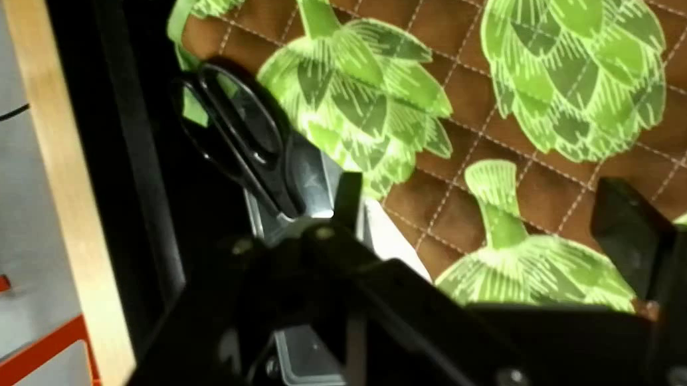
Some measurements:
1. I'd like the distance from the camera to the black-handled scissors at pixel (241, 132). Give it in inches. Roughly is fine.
8 in
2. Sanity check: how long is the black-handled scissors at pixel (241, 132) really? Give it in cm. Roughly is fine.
7 cm
